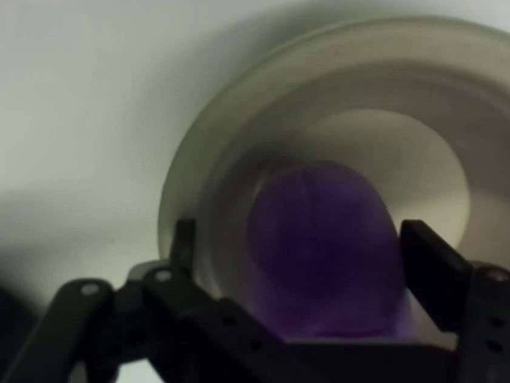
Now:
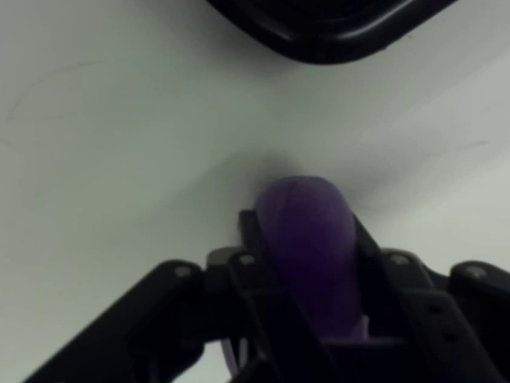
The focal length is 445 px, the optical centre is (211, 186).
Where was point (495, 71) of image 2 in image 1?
out of view
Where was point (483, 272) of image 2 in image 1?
on the gripper
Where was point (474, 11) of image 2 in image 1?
out of view
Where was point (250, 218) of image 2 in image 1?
on the gripper
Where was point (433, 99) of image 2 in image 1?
out of view
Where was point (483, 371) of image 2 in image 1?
on the gripper
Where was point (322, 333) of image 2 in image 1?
on the gripper
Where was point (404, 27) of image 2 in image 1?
out of view
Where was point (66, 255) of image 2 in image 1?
out of view
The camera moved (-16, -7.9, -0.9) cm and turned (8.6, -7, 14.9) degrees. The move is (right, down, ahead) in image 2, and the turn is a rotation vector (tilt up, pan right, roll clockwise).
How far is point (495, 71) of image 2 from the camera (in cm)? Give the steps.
Match in image 1: out of view, so can't triangulate
Estimated depth ~ 17.1 cm
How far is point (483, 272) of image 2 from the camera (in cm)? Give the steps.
Match in image 1: it moves with the camera, so can't triangulate
Estimated depth ~ 11.7 cm
